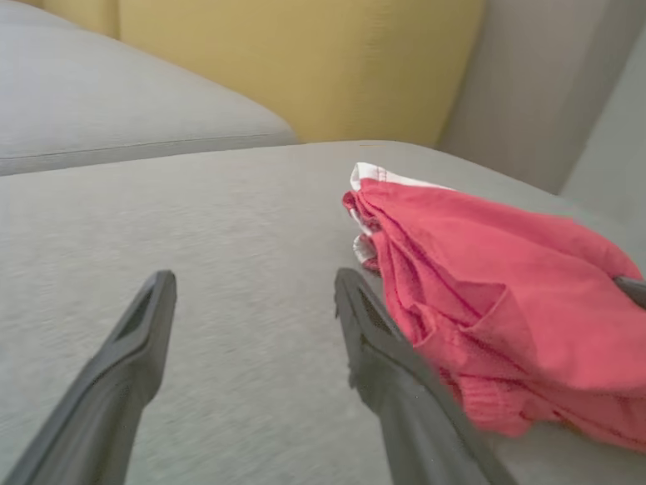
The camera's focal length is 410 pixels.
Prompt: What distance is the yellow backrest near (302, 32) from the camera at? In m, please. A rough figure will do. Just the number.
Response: 0.72

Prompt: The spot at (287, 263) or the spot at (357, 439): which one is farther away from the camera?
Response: spot at (287, 263)

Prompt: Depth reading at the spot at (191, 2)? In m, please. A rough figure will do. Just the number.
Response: 0.96

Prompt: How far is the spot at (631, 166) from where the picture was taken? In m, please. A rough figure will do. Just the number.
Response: 0.95

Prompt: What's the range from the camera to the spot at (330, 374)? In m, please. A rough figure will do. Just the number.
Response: 0.18

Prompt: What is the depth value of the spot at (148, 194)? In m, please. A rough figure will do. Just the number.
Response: 0.28

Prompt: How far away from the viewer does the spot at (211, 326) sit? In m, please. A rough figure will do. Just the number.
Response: 0.18

